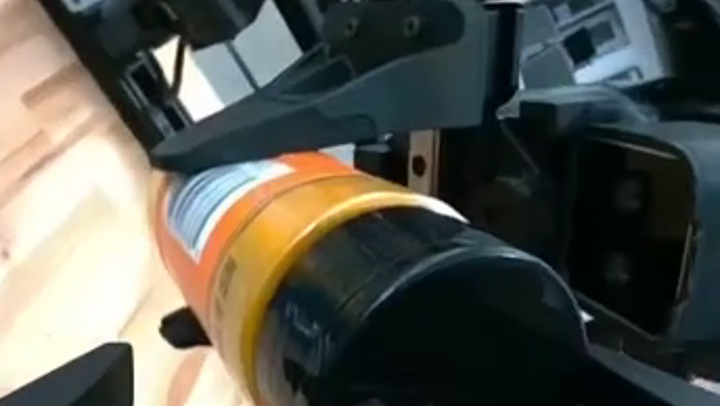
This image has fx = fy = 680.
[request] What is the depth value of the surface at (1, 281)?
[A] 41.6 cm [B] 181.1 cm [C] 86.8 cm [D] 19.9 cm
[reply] [A]
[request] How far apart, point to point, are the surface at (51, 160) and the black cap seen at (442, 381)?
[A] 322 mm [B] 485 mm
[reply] [B]
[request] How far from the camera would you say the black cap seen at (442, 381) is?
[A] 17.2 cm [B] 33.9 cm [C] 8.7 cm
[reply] [C]
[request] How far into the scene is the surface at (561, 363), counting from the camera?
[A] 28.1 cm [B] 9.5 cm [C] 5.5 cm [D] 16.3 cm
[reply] [B]
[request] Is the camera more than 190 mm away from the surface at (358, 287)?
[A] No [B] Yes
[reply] [A]
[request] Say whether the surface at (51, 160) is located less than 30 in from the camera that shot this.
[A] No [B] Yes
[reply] [B]
